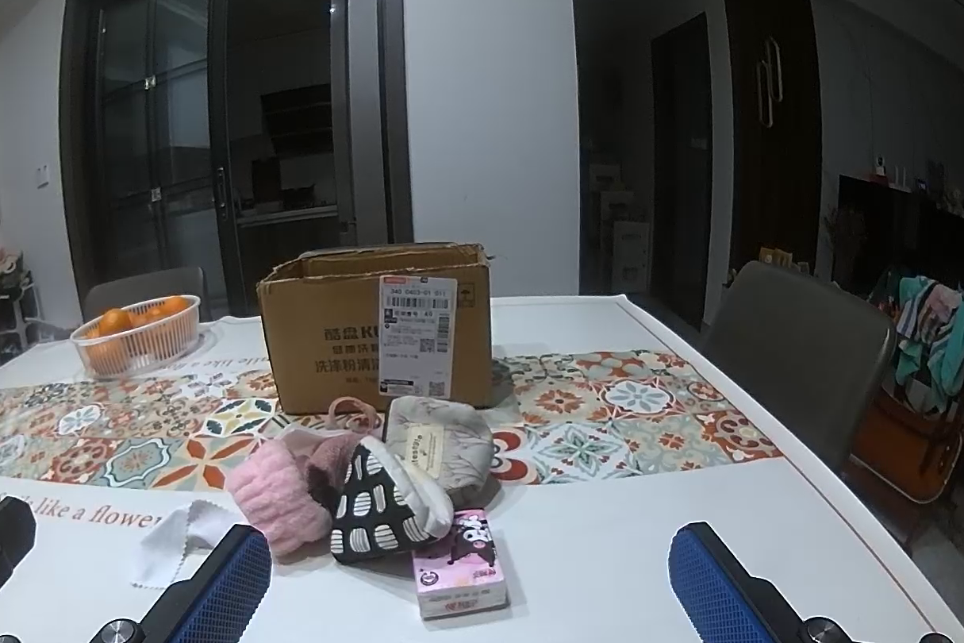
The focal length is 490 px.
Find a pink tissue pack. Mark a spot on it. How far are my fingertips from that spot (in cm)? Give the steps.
Where the fingertips would meet: pixel (471, 519), depth ≈ 12.9 cm
Pink tissue pack: pixel (458, 573), depth ≈ 27.0 cm
Ahead = object depth − fingertip depth = 27.0 − 12.9 = 14.1 cm
Right of the fingertips ≈ -0.6 cm
Down from the fingertips ≈ 7.3 cm
Distance = √(ahead² + right² + down²) = √(14.1² + (-0.6)² + 7.3²) = 15.9 cm
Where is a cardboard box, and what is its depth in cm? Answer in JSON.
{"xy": [322, 301], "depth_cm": 46.0}
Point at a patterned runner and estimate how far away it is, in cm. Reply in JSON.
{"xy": [639, 412], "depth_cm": 49.8}
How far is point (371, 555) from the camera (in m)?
0.294
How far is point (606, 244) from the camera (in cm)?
357.7
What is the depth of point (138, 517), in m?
0.348
